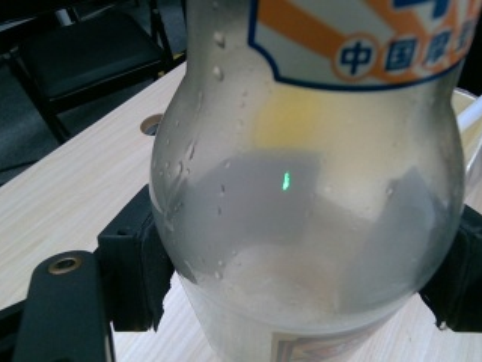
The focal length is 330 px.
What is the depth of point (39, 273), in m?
0.063
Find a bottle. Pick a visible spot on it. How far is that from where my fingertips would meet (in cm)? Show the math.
Where the fingertips would meet: at (288, 202), depth ≈ 11.4 cm
Bottle: at (308, 174), depth ≈ 5.4 cm
Forward = object depth − fingertip depth = 5.4 − 11.4 = -6.0 cm
Right of the fingertips ≈ -0.2 cm
Down from the fingertips ≈ -0.9 cm
Total distance = √(forward² + right² + down²) = √((-6.0)² + (-0.2)² + (-0.9)²) = 6.1 cm
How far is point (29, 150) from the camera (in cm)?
135.0
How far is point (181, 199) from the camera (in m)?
0.063
